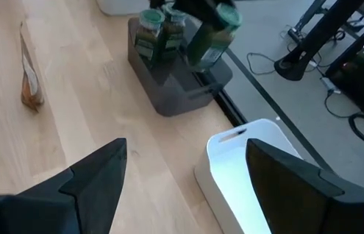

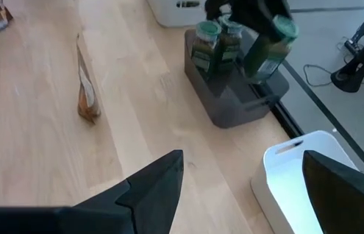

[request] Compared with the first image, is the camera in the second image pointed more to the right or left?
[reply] Left
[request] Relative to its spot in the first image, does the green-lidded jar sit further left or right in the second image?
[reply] Right
